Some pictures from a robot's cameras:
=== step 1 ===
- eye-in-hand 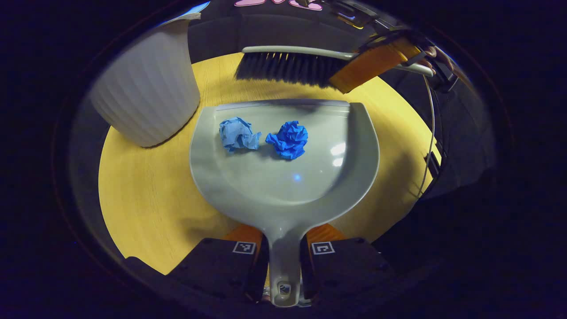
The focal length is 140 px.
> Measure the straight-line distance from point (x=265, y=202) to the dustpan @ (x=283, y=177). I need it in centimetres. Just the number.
3.6
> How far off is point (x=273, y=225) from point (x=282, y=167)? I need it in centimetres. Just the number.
6.8
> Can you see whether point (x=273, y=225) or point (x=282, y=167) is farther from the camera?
point (x=282, y=167)
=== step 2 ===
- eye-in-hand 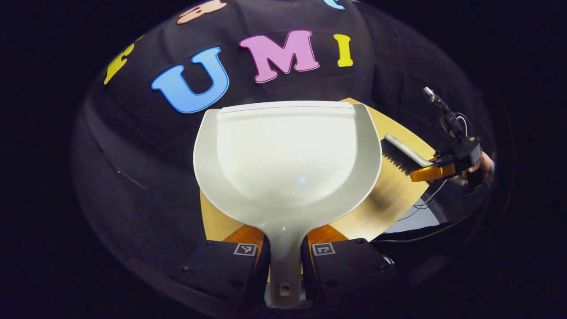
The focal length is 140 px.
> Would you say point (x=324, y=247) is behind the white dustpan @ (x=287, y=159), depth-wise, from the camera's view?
No
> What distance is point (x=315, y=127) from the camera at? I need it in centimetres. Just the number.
14.9
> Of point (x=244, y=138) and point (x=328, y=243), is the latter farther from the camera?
No
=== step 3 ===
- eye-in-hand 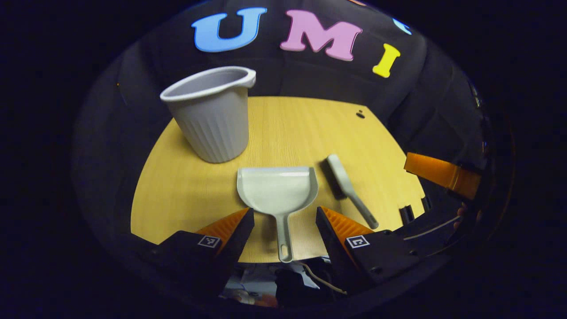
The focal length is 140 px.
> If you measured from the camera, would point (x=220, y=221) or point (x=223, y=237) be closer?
point (x=223, y=237)
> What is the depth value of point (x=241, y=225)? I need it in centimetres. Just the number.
9.8
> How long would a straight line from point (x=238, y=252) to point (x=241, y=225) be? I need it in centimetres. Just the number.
2.6
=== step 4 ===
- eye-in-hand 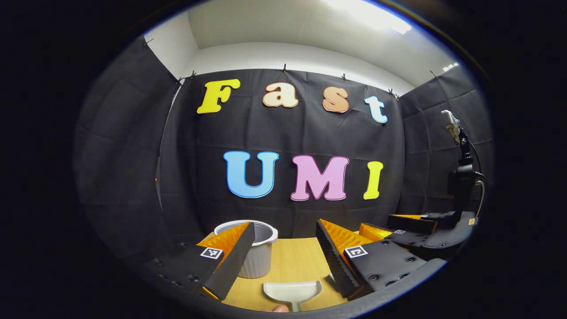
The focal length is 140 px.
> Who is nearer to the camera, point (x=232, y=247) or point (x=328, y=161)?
point (x=232, y=247)
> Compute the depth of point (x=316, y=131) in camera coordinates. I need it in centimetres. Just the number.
62.3
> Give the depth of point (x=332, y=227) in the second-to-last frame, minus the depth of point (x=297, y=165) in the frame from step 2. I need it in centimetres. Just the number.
-4.8
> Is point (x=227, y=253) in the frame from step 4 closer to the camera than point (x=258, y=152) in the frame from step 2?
Yes
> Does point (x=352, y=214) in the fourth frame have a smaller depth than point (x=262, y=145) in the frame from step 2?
No
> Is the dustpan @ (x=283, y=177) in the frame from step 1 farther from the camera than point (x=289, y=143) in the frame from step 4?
No
